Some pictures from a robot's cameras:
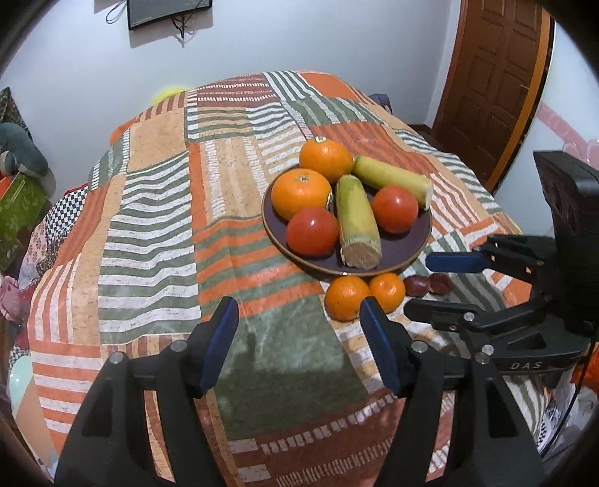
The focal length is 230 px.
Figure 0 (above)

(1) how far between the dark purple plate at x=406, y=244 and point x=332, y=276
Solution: 3.4 inches.
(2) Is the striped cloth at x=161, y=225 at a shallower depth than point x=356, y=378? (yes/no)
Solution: No.
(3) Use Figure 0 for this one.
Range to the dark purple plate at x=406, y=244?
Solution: 8.7 inches.
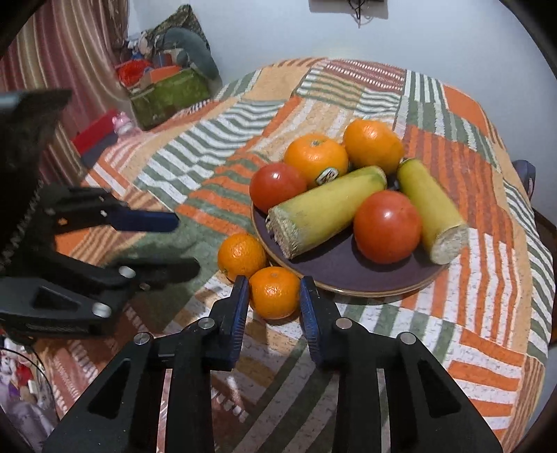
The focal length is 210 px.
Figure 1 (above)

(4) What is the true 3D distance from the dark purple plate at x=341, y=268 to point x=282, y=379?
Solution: 3.4 inches.
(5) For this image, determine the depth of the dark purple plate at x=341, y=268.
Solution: 5.7 inches.
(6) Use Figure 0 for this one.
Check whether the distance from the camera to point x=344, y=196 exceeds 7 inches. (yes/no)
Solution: Yes.
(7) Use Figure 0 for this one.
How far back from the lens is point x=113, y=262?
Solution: 7.5 inches.
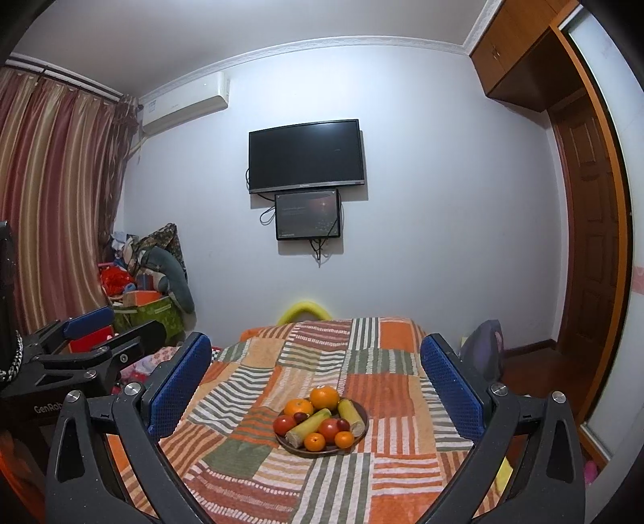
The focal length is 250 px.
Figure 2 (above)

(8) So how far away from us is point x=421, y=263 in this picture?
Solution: 57.9 inches.
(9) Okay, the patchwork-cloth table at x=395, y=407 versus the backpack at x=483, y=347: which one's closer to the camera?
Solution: The patchwork-cloth table.
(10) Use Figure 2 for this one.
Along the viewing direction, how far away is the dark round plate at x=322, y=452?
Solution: 13.7 inches.
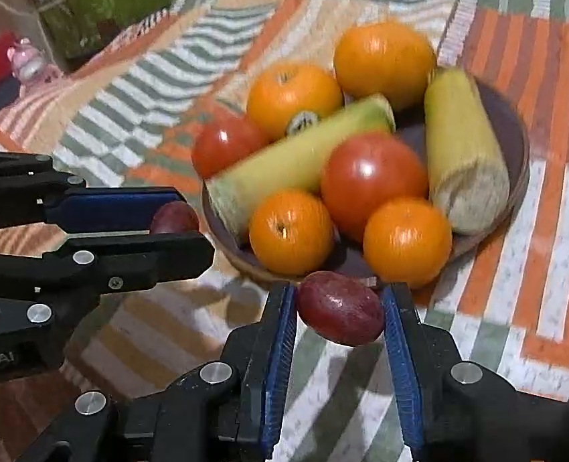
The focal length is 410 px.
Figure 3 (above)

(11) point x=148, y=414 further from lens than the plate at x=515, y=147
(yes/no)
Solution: No.
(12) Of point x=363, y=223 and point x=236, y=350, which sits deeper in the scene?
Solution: Point x=363, y=223.
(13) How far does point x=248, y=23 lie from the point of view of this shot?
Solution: 16.6 inches.
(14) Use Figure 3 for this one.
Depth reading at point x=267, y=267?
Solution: 7.3 inches.
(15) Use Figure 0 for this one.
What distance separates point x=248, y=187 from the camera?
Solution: 11.7 inches.
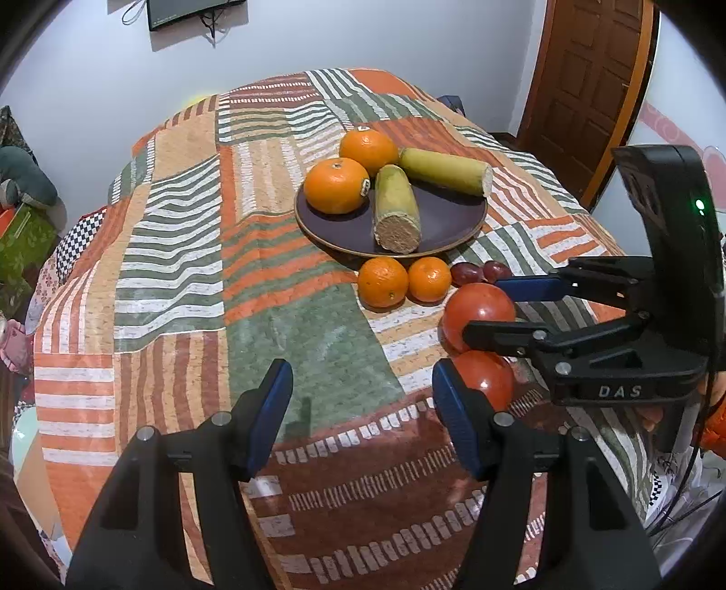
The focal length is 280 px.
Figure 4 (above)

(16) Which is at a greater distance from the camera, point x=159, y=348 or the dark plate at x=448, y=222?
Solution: The dark plate at x=448, y=222.
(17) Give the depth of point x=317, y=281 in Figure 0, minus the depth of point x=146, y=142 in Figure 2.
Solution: -57.5 inches.
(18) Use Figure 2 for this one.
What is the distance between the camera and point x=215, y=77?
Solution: 53.6 inches.
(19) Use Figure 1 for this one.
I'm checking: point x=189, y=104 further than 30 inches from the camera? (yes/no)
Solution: Yes.
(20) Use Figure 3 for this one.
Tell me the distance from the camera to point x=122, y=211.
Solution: 6.3 inches.
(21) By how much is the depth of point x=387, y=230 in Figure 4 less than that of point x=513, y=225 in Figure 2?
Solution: 44.1 inches.
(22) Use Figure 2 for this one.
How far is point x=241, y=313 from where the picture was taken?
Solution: 66.8 inches.
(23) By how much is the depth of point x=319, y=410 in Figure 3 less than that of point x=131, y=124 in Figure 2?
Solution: 54.5 inches.
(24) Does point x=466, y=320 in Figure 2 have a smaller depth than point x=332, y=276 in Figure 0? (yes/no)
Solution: No.
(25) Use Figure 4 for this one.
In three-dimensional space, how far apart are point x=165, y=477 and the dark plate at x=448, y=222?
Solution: 10.6 inches.
